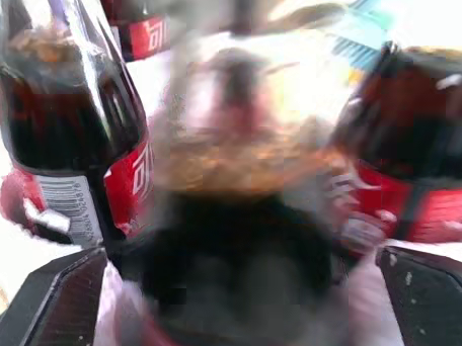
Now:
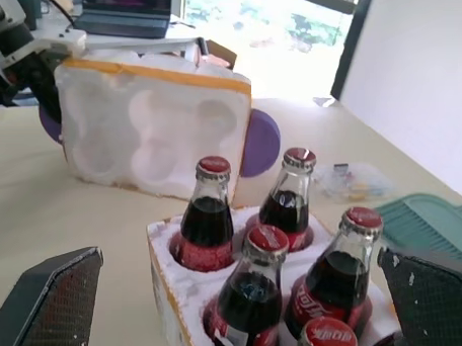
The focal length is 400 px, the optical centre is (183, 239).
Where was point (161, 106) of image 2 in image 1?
out of view
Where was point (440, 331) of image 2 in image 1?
on the gripper
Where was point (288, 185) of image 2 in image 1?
out of view
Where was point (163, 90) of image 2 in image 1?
out of view
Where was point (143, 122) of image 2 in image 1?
out of view
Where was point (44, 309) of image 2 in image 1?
on the gripper
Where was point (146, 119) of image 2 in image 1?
out of view
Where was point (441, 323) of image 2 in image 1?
on the gripper
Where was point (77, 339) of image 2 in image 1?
on the gripper
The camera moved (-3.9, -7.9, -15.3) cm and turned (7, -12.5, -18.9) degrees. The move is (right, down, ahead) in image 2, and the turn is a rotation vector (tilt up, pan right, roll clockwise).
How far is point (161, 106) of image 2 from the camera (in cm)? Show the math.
Same point in image 1: out of view, so can't triangulate
Depth by eye ≈ 51.2 cm
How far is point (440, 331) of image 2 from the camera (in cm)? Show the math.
Same point in image 1: it moves with the camera, so can't triangulate
Depth by eye ≈ 7.8 cm
